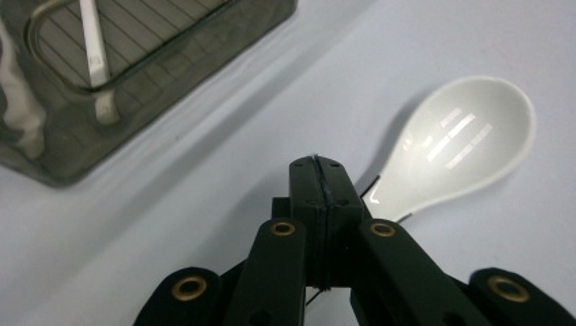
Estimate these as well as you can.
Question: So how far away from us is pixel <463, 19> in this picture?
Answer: 163 mm

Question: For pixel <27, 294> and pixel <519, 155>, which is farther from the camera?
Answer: Pixel <519, 155>

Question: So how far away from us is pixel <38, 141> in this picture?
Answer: 99 mm

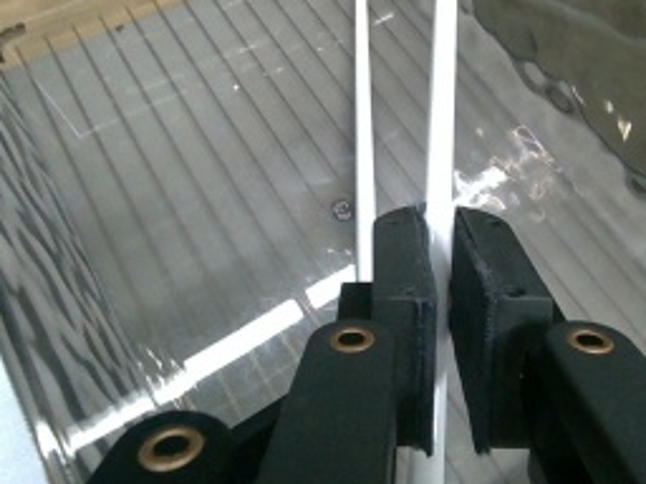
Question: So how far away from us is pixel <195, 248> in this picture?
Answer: 178 mm

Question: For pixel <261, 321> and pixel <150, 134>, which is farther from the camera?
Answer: Pixel <150, 134>

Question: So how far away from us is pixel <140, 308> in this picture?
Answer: 171 mm

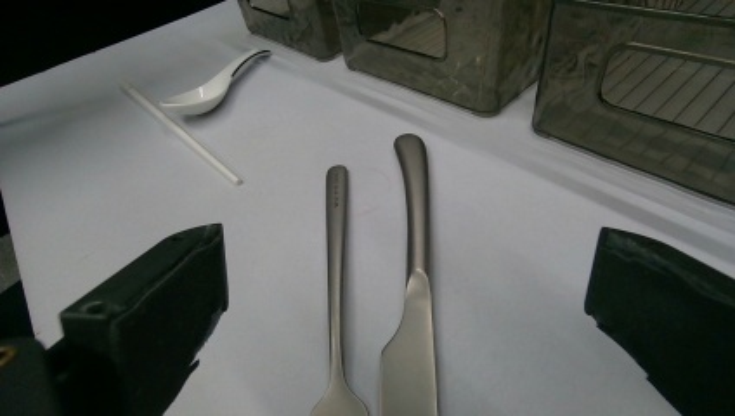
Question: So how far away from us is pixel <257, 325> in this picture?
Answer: 172 mm

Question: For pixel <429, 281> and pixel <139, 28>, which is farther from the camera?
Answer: Pixel <139, 28>

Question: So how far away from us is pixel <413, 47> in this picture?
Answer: 273 mm

